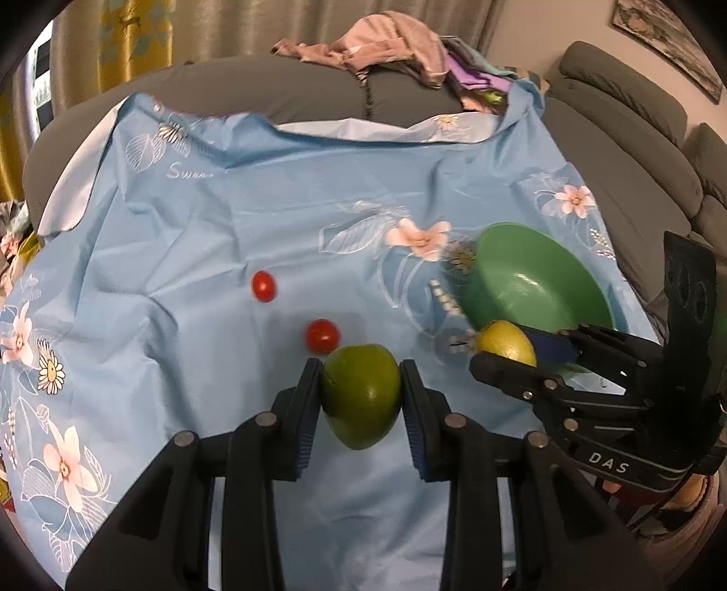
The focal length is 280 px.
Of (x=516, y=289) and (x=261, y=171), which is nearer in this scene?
(x=516, y=289)

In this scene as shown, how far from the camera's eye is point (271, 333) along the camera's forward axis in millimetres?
248

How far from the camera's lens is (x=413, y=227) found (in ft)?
1.207

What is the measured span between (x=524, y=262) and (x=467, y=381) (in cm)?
20.0

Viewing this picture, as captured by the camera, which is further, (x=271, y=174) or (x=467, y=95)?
(x=467, y=95)

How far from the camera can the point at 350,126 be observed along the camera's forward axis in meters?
0.481

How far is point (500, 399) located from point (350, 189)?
355mm

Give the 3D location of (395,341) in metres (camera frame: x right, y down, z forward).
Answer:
(0.030, 0.043, 0.268)

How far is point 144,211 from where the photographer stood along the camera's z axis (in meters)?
0.292

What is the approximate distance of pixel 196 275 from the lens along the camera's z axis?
0.236m

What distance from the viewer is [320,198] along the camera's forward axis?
15.17 inches

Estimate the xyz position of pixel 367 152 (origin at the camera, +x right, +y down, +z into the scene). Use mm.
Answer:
(6, -293, 513)

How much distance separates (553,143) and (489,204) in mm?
394

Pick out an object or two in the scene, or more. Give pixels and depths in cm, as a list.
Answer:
- blue floral cloth (227, 218): 31.6 cm
- soft grey sofa (296, 91): 41.0 cm

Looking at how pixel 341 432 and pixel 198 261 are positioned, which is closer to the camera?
pixel 341 432

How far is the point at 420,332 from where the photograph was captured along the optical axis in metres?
0.279

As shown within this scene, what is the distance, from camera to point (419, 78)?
0.497m

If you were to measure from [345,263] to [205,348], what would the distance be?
17.3 cm
